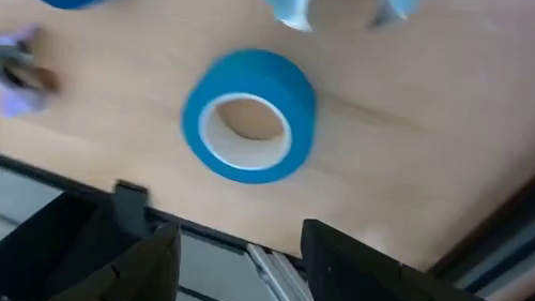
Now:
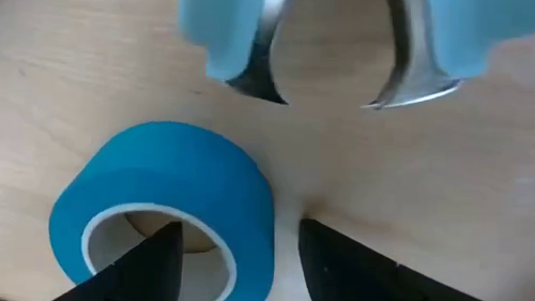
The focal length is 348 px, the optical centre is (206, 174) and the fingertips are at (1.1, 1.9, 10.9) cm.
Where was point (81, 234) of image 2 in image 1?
[200, 115]
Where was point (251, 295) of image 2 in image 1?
[297, 157]
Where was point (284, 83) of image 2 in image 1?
[315, 18]
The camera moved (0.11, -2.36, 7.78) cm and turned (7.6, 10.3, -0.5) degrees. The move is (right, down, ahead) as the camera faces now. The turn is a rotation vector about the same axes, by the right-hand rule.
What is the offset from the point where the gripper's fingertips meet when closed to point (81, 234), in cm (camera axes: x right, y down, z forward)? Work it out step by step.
Same point in image 1: (200, 115)
Lens distortion: small
With the camera's turn undone = (200, 115) rotated by (-7.6, -10.3, 0.5) degrees = (137, 161)
Disparity in y = 161 − 234 = -73 px
Pixels from centre = 161 − 174 = -13 px
Depth = (focal length × move down − pixels from centre × move ahead) / disparity = (348 × (-2.36) − (-13) × 7.78) / (-73) = (-821.28 − (-101.14)) / (-73) = -720.14 / (-73) = 9.9 cm
Right of the camera = (x − centre x) × depth / focal length = (81 − 206) × 9.9 / 348 = -3.6 cm
Down from the camera = (y − centre y) × depth / focal length = (234 − 174) × 9.9 / 348 = 1.7 cm
Offset = (right, down, depth) − fingertips = (-3.6, 1.7, 9.9) − (1.1, 1.9, 10.9) = (-4.7, -0.2, -1.0) cm
If I closed now, would that point be between the fingertips? maybe
